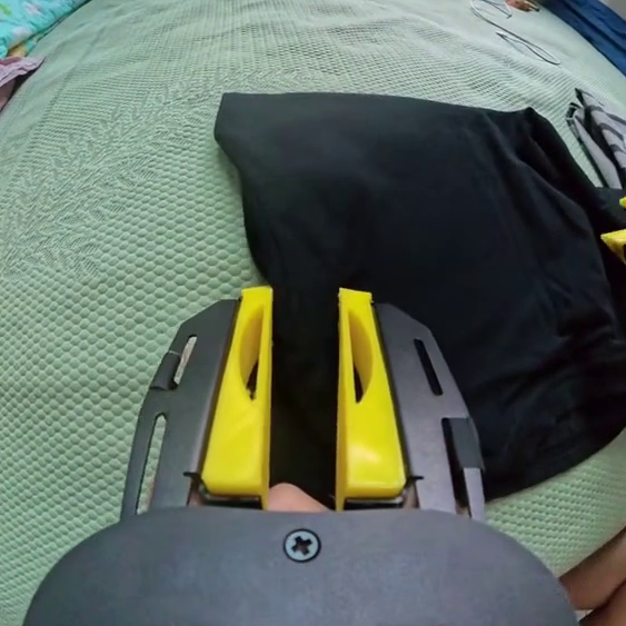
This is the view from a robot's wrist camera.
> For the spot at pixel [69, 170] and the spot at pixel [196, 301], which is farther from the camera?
The spot at pixel [69, 170] is further.
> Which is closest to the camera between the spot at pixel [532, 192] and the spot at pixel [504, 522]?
Should be the spot at pixel [504, 522].
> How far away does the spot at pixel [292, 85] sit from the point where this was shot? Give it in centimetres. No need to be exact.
27 cm or so.
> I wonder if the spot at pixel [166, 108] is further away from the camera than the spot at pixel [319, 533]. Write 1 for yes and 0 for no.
1
